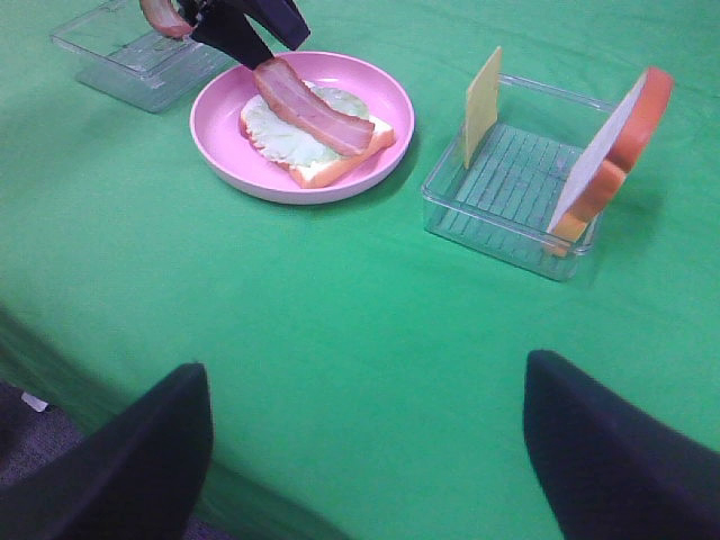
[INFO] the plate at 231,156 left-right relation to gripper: Left
